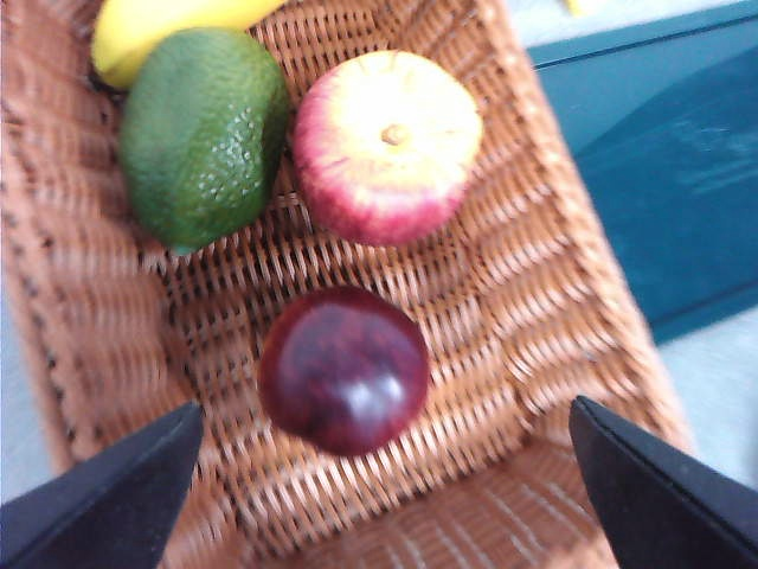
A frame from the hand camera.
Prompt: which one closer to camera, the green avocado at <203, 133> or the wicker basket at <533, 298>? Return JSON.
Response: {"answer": "green avocado"}

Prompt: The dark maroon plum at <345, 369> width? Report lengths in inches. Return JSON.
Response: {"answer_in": 2.3}

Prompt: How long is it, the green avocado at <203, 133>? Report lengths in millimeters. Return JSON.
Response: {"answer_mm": 82}

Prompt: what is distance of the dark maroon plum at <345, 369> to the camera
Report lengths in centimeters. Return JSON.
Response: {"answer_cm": 17.0}

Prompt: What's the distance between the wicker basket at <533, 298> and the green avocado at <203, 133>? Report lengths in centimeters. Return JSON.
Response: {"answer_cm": 14.1}

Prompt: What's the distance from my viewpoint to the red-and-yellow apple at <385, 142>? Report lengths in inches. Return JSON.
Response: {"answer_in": 7.3}

